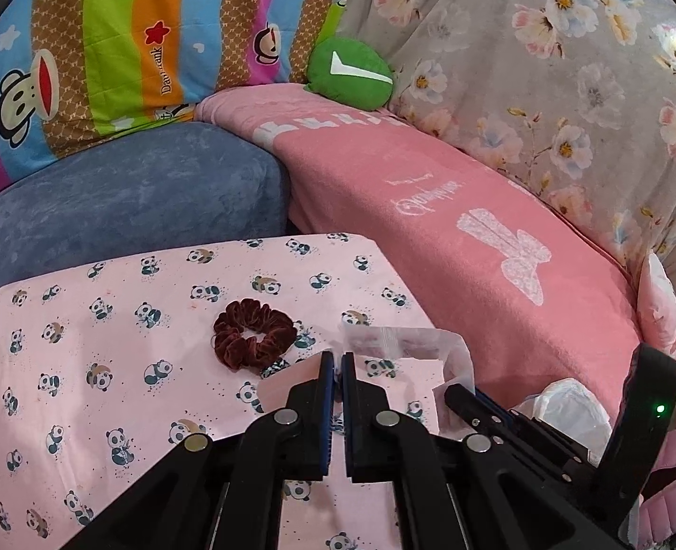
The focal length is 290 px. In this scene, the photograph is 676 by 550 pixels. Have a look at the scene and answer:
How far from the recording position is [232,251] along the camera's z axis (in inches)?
14.46

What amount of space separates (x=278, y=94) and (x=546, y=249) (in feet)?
2.895

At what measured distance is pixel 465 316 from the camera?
450 millimetres

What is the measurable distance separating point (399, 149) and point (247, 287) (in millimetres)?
564

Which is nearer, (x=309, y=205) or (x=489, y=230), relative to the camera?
(x=489, y=230)

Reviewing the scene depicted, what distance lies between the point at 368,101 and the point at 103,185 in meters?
0.928

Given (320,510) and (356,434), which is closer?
(356,434)

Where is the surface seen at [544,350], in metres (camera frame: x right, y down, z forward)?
(0.333, 0.119, 0.373)

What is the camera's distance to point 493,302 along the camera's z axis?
0.411 meters

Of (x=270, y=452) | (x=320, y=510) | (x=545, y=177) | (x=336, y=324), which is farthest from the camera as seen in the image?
(x=545, y=177)

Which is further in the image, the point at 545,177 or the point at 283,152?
the point at 545,177

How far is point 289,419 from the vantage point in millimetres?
76

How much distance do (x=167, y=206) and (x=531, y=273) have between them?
0.677 meters

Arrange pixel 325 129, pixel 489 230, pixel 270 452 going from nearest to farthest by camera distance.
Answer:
pixel 270 452 → pixel 489 230 → pixel 325 129

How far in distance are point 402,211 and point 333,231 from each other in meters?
0.162

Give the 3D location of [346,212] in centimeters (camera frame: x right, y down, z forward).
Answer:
(1.6, -11.7, 54.1)

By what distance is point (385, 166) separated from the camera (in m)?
0.582

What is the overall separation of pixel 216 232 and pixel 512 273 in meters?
0.571

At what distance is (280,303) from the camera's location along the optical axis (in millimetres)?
329

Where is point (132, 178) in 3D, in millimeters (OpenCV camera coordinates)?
(-409, -197, 454)

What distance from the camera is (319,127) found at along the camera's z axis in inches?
26.30

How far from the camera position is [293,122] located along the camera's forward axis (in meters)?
0.650

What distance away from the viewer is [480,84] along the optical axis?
0.741 meters
